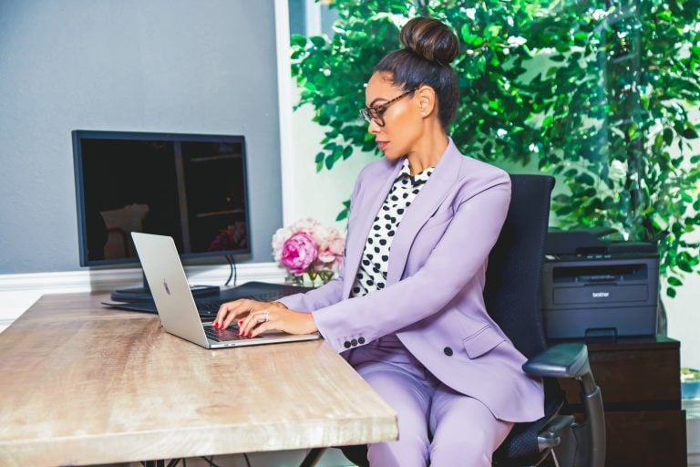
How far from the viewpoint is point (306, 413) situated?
1.10 meters

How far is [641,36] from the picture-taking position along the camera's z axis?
3.20 metres

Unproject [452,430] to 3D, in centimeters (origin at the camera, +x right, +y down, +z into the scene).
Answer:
(21, 40, 171)

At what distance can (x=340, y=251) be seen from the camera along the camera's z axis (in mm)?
2723

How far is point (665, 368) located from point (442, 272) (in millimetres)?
1088

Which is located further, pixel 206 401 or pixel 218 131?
pixel 218 131

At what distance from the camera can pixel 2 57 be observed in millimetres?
2715

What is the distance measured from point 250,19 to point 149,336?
1.49 meters

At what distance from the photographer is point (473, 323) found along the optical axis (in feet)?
6.35

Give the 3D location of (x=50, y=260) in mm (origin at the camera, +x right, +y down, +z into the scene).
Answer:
(-1007, 90, 2793)

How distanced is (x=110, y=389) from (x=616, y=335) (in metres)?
1.81

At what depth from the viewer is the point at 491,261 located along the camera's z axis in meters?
2.09

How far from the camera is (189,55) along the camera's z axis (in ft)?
9.39

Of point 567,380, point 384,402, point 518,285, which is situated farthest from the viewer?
point 567,380

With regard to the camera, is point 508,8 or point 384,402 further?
point 508,8

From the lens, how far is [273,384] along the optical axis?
1.28m

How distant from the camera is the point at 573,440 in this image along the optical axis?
6.25 feet

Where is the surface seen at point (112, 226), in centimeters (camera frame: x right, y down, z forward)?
(-70, -2, 244)

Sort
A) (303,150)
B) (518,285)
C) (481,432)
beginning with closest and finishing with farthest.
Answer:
(481,432)
(518,285)
(303,150)

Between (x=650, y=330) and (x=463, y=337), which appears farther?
(x=650, y=330)

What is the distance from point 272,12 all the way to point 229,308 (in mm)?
1443

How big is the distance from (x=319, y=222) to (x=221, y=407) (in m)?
1.79

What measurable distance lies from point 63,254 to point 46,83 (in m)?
0.57
